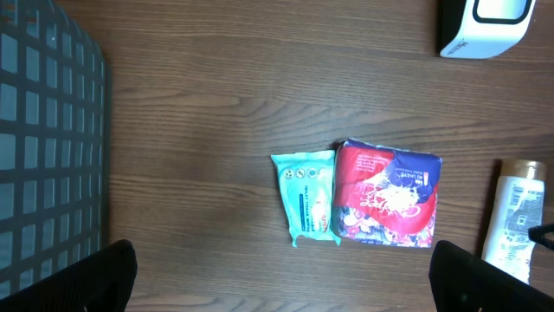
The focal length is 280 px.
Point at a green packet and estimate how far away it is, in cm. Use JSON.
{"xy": [305, 168], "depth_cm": 37.8}
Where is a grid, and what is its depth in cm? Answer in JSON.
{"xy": [54, 87], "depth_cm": 25.8}
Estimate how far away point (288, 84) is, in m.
0.41
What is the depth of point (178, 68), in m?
0.40
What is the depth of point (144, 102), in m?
0.40
